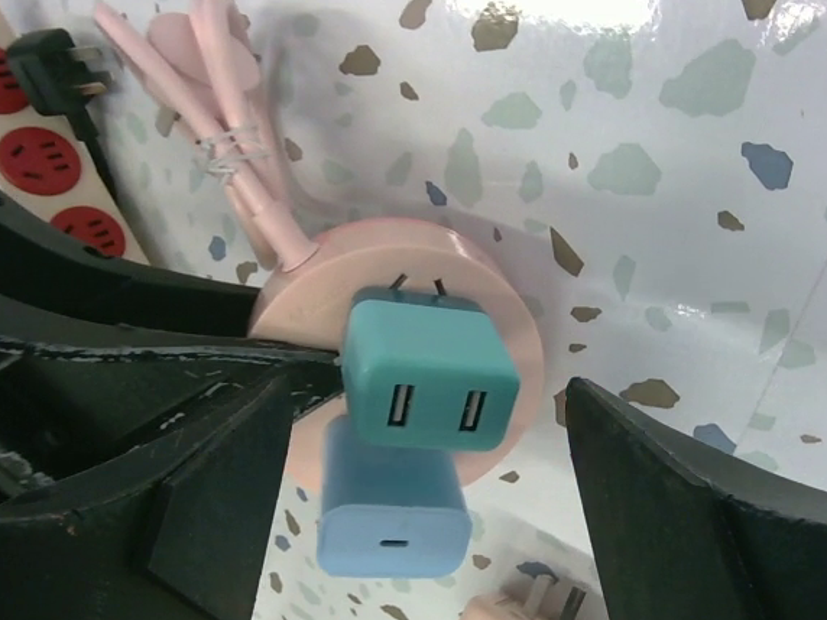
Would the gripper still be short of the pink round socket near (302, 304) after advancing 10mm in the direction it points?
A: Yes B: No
A
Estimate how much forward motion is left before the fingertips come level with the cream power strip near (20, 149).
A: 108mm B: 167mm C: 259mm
B
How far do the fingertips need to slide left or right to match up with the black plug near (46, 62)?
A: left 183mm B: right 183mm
A
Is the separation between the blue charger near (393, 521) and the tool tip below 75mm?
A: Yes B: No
A
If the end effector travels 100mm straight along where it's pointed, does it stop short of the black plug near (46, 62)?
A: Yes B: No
A
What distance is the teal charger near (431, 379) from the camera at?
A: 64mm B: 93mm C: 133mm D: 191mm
C
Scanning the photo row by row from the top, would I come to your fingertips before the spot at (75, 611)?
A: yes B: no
A
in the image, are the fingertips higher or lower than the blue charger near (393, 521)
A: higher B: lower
A
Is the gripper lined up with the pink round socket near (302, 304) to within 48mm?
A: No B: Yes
B
